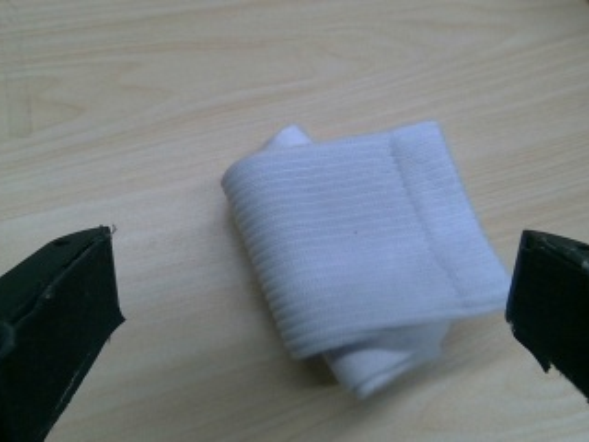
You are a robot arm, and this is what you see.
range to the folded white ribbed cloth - 13.0cm
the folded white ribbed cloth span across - 7.6cm
